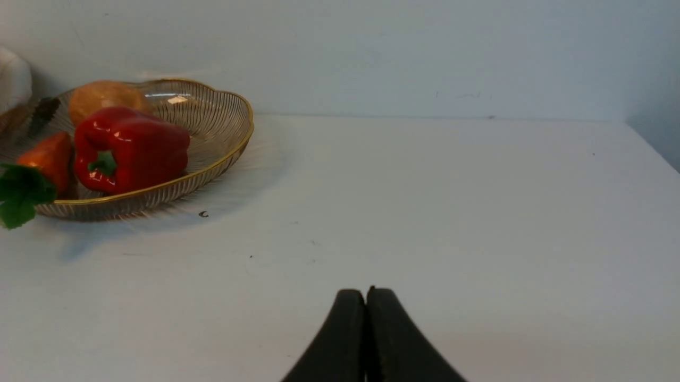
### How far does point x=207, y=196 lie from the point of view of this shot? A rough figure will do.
About 42cm.

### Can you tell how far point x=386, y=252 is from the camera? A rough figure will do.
I'd say 35cm.

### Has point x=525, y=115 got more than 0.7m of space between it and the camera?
No.

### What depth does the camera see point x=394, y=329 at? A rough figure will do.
Around 9cm.

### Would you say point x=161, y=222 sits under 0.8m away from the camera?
Yes.

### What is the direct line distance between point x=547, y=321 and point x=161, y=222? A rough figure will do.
Around 29cm.

